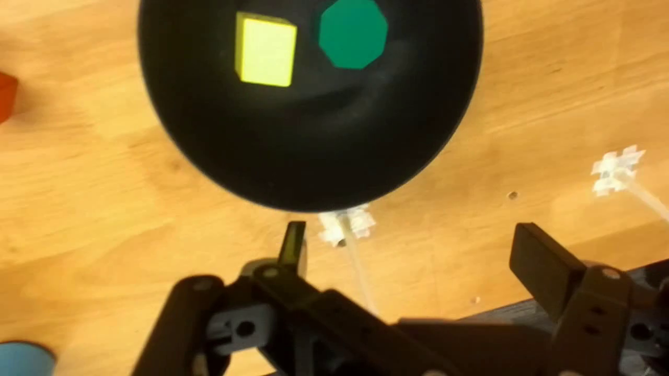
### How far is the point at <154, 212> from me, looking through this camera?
Its depth is about 293 mm.

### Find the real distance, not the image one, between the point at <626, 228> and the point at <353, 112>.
About 332 mm apart.

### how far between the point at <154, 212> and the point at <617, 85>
~376 mm

